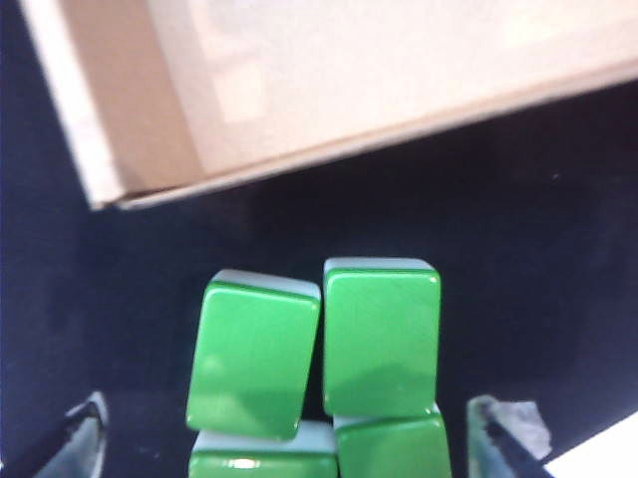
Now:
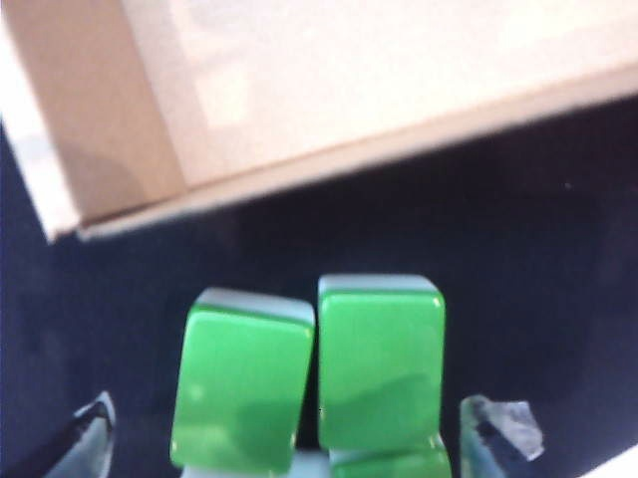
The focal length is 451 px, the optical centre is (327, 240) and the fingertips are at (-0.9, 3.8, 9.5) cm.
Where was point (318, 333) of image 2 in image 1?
[323, 310]
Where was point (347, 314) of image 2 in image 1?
[350, 290]
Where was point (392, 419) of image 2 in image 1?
[391, 388]
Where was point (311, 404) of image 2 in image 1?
[316, 377]
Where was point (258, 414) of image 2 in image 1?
[267, 383]
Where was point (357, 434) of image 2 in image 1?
[359, 401]
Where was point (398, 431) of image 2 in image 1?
[396, 399]
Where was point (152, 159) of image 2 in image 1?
[175, 149]
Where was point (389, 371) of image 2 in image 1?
[388, 344]
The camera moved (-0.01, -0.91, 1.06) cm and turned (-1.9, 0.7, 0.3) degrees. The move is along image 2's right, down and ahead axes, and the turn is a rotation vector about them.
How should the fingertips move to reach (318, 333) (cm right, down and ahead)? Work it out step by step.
In image 1: (323, 310)
Lens distortion: small
Without the rotation = (323, 310) rotated by (1.9, -0.7, -0.3) degrees = (318, 295)
Disparity in y = 295 - 333 = -38 px
Pixels from centre = 295 - 240 = 55 px
Depth = (focal length * move down - pixels from centre * move ahead) / disparity = (451 * (-0.91) - 55 * 1.06) / (-38) = (-410.41 - 58.3) / (-38) = -468.71 / (-38) = 12.3 cm
Right of the camera = (x - centre x) * depth / focal length = (318 - 327) * 12.3 / 451 = -0.2 cm
Down from the camera = (y - centre y) * depth / focal length = (333 - 240) * 12.3 / 451 = 2.5 cm
From the fingertips = (right, down, depth) - fingertips = (-0.2, 2.5, 12.3) - (-0.9, 3.8, 9.5) = (0.7, -1.3, 2.8) cm
Between the fingers? no
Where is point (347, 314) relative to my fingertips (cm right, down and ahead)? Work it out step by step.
In image 1: (350, 290)
Lens distortion: small
Without the rotation = (350, 290) rotated by (1.9, -0.7, -0.3) degrees = (345, 275)
Disparity in y = 275 - 314 = -39 px
Pixels from centre = 275 - 240 = 35 px
Depth = (focal length * move down - pixels from centre * move ahead) / disparity = (451 * (-0.91) - 35 * 1.06) / (-39) = (-410.41 - 37.1) / (-39) = -447.51 / (-39) = 11.5 cm
Right of the camera = (x - centre x) * depth / focal length = (347 - 327) * 11.5 / 451 = 0.5 cm
Down from the camera = (y - centre y) * depth / focal length = (314 - 240) * 11.5 / 451 = 1.9 cm
From the fingertips = (right, down, depth) - fingertips = (0.5, 1.9, 11.5) - (-0.9, 3.8, 9.5) = (1.4, -1.9, 2.0) cm
Between the fingers? no
